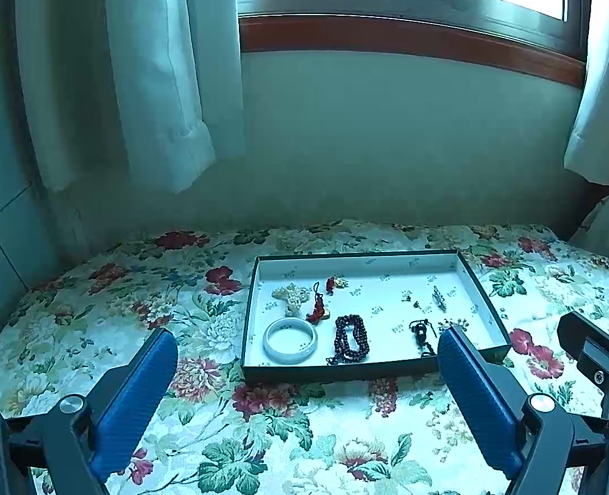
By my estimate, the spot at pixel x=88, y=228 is 0.744 m from the camera.
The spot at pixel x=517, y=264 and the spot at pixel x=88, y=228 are 0.965 m apart.
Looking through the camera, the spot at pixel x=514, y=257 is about 0.595 m away.
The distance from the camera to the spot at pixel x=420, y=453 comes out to 0.294 m.
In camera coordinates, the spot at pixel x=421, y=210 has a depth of 0.750 m.
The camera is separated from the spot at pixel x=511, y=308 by 0.457 m.
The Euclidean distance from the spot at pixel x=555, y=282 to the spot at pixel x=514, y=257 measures 0.111 m.
